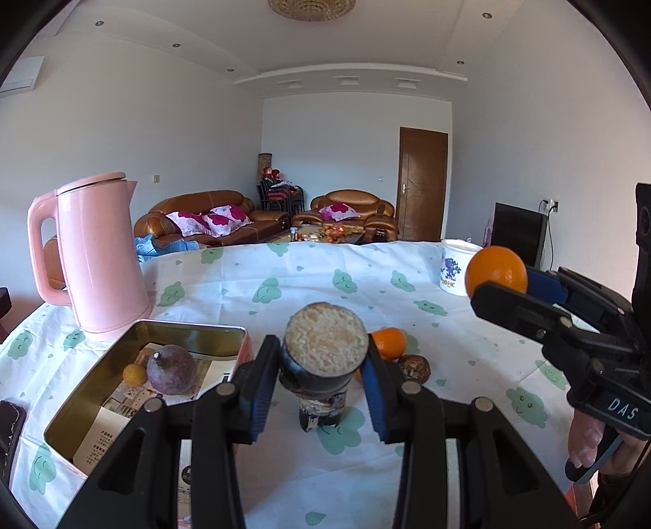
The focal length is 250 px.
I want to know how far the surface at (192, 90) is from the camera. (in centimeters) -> 231.9 centimeters, roughly.
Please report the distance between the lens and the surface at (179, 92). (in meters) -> It's roughly 2.132 meters from the lens.
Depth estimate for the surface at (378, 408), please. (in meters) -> Looks like 0.074 meters.
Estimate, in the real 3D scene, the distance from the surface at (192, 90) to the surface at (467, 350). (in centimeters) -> Roughly 382.9 centimeters in a straight line.
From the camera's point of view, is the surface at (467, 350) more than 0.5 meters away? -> No.
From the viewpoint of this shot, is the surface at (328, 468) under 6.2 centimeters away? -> No.
